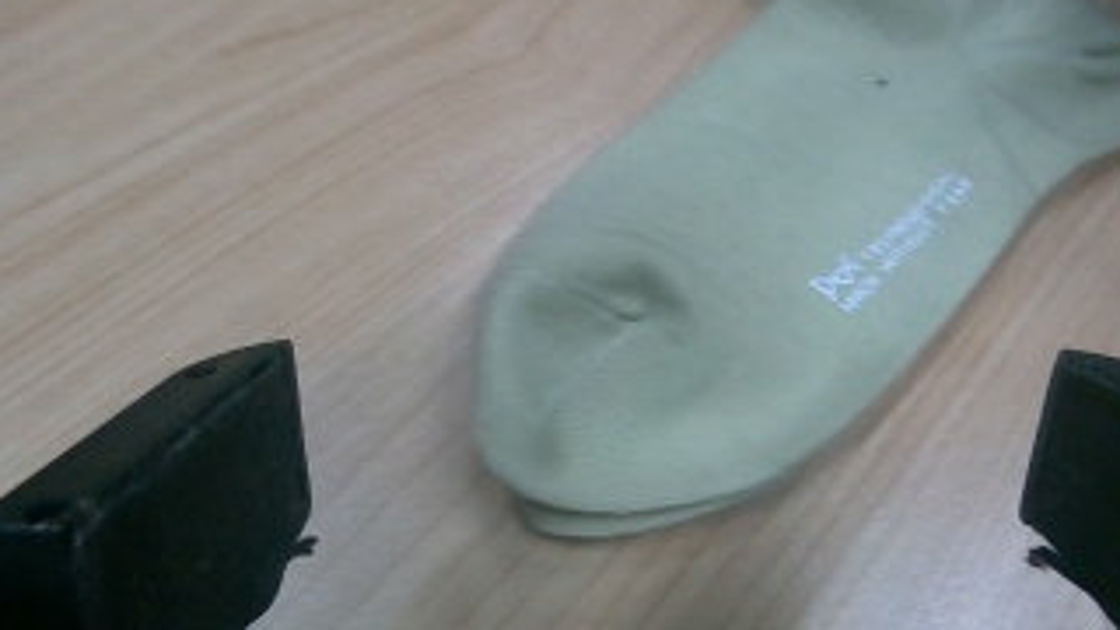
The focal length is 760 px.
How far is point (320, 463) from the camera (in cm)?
13.3
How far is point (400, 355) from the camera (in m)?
0.14
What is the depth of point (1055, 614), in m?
0.13
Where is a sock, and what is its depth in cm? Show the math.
Location: (733, 278)
Opposite edges: (663, 104), (912, 355)
Apparent size = sqrt((912 - 663)^2 + (355 - 104)^2) = 354 px
Real size: about 7.7 cm
Distance from the camera = focal length * real size / apparent size = 760 * 7.7 / 354 = 16.5 cm
